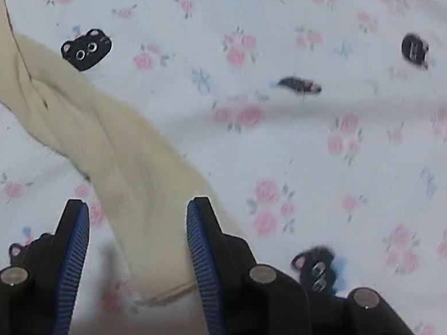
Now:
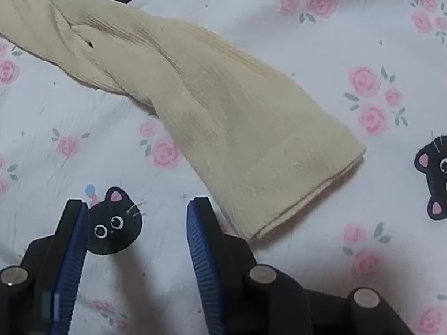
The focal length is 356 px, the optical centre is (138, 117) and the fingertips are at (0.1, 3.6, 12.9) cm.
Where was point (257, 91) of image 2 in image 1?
[175, 187]
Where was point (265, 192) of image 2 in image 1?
[166, 269]
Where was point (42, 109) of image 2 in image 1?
out of view
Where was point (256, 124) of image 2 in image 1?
[169, 216]
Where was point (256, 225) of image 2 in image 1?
[156, 291]
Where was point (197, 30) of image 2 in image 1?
[138, 120]
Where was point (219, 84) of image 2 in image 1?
[146, 175]
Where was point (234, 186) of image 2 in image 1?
[143, 257]
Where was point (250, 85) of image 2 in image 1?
[171, 181]
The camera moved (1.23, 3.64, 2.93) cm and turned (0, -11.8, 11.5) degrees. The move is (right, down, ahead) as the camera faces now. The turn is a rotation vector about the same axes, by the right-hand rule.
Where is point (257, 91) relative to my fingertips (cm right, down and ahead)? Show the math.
Same point in image 1: (175, 187)
Lens distortion: small
Without the rotation = (175, 187) rotated by (0, 11.8, -11.5) degrees = (266, 174)
Parallax in y = 174 - 91 = 83 px
Pixels from centre = 174 - 117 = 57 px
Depth = (focal length * move down - pixels from centre * move ahead) / parallax = (356 * 3.64 - 57 * 2.93) / 83 = (1295.84 - 167.01) / 83 = 1128.83 / 83 = 13.6 cm
Right of the camera: about 4.7 cm
Down from the camera: about -1.0 cm
From the fingertips = (right, down, depth) - fingertips = (4.7, -1.0, 13.6) - (0.1, 3.6, 12.9) = (4.6, -4.6, 0.7) cm
Would the fingertips close on that exact spot? no
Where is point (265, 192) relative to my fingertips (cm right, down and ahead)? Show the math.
Same point in image 1: (166, 269)
Lens distortion: too large to triangulate
Depth by eye: about 11.9 cm
Right of the camera: about 4.5 cm
Down from the camera: about 2.7 cm
From the fingertips = (right, down, depth) - fingertips = (4.5, 2.7, 11.9) - (0.1, 3.6, 12.9) = (4.4, -0.9, -1.0) cm
Would the fingertips close on that exact spot? maybe
